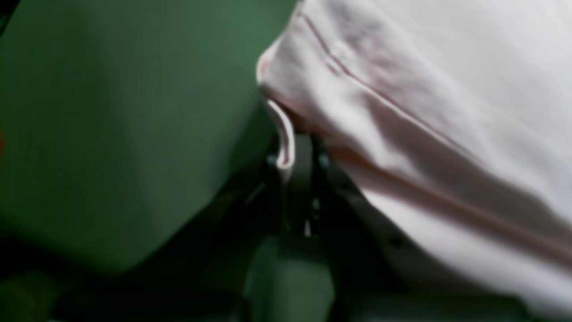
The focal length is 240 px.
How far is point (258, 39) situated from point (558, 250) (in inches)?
8.13

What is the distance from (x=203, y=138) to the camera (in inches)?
5.68

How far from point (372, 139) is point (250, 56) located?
0.090 m

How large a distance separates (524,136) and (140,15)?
239mm

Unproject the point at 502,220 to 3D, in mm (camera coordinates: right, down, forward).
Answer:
(113, 30, 128)

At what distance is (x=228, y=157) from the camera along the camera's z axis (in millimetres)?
143

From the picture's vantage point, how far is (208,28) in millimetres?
152

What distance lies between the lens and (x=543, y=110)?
135 mm

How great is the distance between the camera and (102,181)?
0.140m

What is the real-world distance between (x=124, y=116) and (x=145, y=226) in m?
0.067

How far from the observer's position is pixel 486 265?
126 mm

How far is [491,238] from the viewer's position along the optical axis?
5.05 inches

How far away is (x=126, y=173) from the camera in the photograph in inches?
5.54

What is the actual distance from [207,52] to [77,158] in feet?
0.326

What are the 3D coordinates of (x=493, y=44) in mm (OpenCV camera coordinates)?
(118, -69, 139)

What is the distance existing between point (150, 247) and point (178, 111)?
3.15 inches

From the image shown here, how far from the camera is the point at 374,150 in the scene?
0.126m

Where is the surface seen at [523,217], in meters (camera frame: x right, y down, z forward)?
(0.123, 0.028, 0.127)
